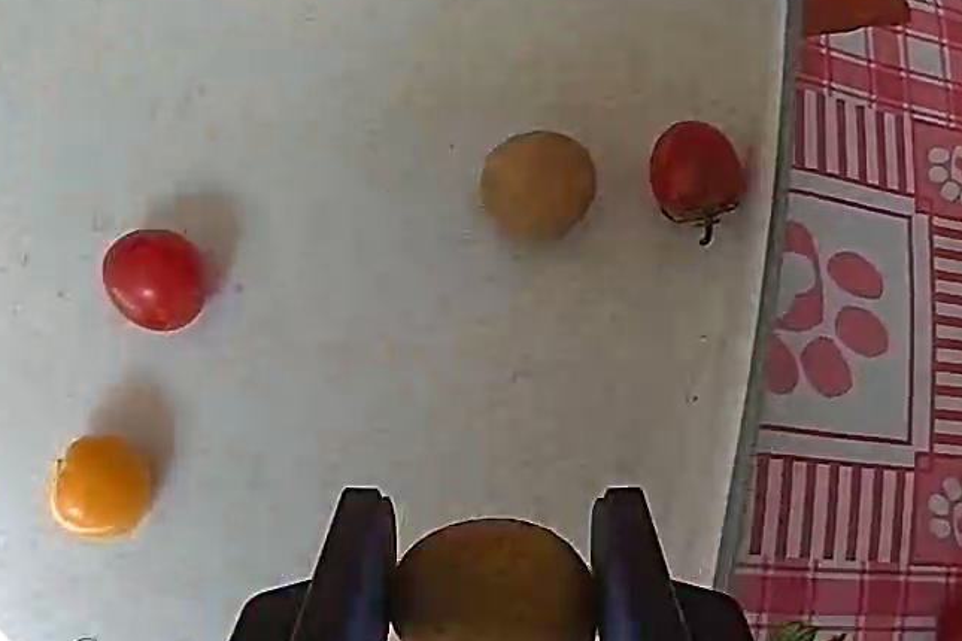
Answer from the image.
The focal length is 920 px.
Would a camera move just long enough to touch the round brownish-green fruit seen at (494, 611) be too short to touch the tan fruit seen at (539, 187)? yes
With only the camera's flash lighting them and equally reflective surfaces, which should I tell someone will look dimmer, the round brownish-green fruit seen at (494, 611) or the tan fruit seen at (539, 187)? the tan fruit
